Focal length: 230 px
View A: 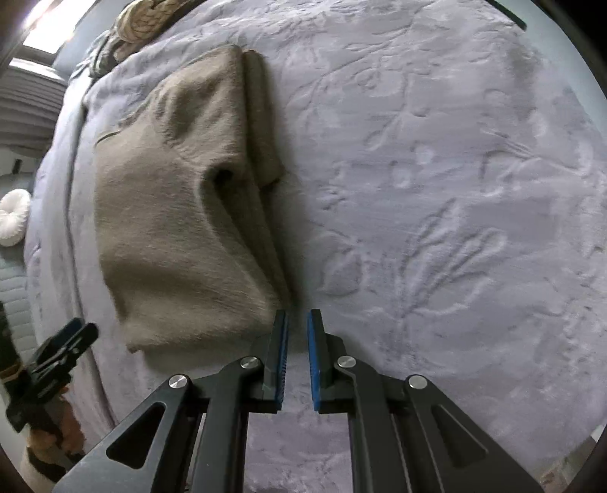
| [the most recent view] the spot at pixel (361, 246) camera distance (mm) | 126 |
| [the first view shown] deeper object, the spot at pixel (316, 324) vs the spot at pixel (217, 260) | spot at pixel (217, 260) |
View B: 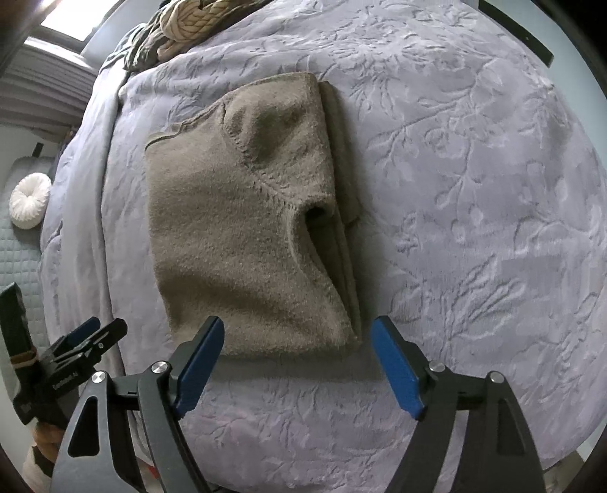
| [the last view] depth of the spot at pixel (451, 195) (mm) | 145 |
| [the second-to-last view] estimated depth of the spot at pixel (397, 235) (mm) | 117 |
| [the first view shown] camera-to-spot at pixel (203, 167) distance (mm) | 131 |
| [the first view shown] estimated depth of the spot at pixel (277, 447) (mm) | 139 |
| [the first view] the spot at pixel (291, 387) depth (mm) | 139 |
